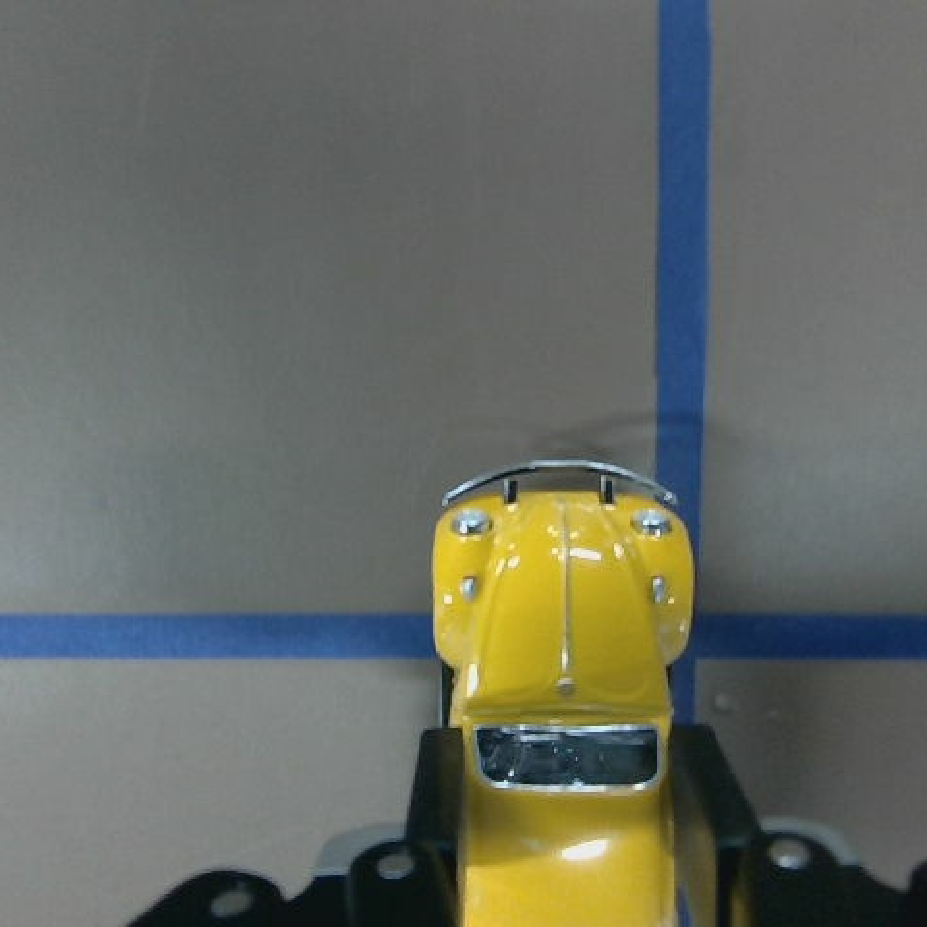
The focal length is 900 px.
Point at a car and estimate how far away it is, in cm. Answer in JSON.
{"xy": [562, 561], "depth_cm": 15.1}
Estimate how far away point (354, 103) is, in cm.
18.5
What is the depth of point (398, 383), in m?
0.191
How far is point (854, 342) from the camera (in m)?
0.188
